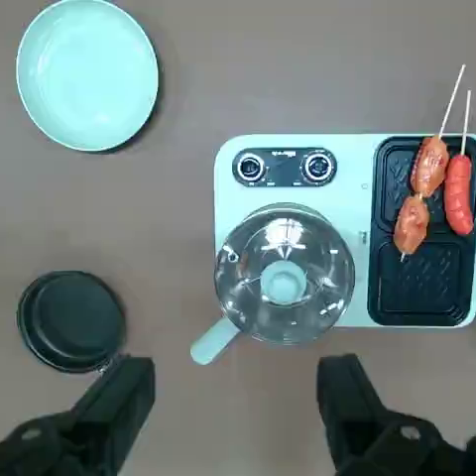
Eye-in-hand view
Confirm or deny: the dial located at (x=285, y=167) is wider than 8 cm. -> No.
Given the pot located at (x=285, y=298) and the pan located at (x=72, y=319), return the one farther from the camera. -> The pan.
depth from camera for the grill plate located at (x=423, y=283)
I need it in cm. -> About 51.6 cm.
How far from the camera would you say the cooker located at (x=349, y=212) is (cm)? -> About 50.2 cm.
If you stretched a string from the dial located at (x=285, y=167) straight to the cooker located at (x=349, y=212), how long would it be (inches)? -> About 4.1 in.
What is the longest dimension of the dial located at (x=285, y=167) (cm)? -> About 13.3 cm.
